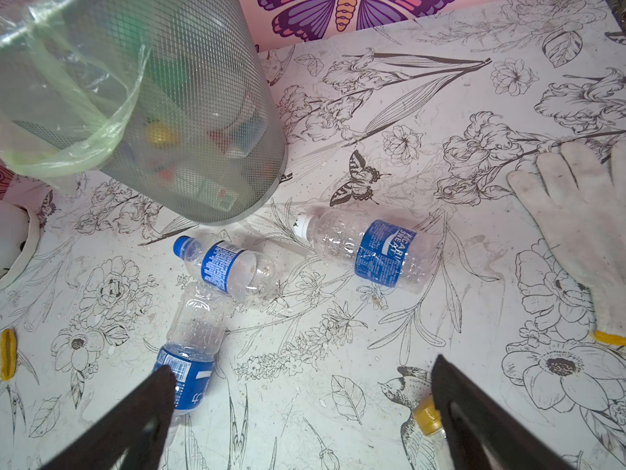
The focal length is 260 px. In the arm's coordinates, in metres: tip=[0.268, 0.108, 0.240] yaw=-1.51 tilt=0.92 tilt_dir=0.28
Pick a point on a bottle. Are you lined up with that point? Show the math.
Bottle: at (389, 253)
Going straight down, the gripper lands at: (358, 366)
Offset right in the image ≈ 0.044 m
Offset up in the image ≈ 0.100 m
Image right, in the arm's axes = (cos(yaw), sin(yaw)) = (cos(-1.51), sin(-1.51)) = (0.061, -0.998)
Image up, in the arm's axes = (-sin(yaw), cos(yaw)) = (0.998, 0.061)
Move = offset right × image right + offset up × image up = 0.044 × (0.061, -0.998) + 0.100 × (0.998, 0.061) = (0.102, -0.038) m
New position = tip + move = (0.268, 0.108) + (0.102, -0.038) = (0.370, 0.070) m
Distance to move = √(0.102² + (-0.038)²) = 0.109 m
Lined up (within 0.02 m)? 0.109 ≥ 0.02, so no
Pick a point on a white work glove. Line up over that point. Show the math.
White work glove: at (587, 248)
Going straight down, the gripper lands at: (358, 366)
Offset right in the image ≈ 0.247 m
Offset up in the image ≈ 0.109 m
Image right, in the arm's axes = (cos(yaw), sin(yaw)) = (cos(-1.51), sin(-1.51)) = (0.061, -0.998)
Image up, in the arm's axes = (-sin(yaw), cos(yaw)) = (0.998, 0.061)
Move = offset right × image right + offset up × image up = 0.247 × (0.061, -0.998) + 0.109 × (0.998, 0.061) = (0.124, -0.240) m
New position = tip + move = (0.268, 0.108) + (0.124, -0.240) = (0.392, -0.132) m
Distance to move = √(0.124² + (-0.240)²) = 0.270 m
Lined up before moving (within 0.02 m)? 0.270 ≥ 0.02, so no
